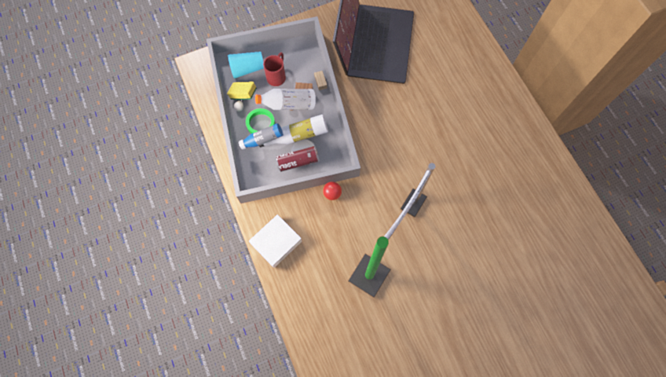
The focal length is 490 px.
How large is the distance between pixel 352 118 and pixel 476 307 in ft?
2.41

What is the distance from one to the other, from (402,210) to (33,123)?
194.8 centimetres

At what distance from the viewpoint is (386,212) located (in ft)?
5.18

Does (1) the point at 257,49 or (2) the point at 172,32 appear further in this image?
(2) the point at 172,32

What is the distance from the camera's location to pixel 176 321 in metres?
2.10

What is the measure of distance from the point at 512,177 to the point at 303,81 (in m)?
0.79

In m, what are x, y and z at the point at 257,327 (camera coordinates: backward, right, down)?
(-2.095, -0.321, 0.597)

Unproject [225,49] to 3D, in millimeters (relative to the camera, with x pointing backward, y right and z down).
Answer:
(-1773, -391, -502)

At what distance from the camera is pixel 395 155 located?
5.399 feet

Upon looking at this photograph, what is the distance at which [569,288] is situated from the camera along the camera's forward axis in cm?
149.6

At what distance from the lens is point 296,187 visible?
5.160ft

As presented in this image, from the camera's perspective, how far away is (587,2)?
1673 mm

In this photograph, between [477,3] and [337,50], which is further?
[477,3]

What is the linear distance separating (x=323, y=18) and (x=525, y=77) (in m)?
0.97

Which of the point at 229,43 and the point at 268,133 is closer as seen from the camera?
the point at 268,133

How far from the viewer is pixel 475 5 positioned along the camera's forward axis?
2.65 metres

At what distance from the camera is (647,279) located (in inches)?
59.25
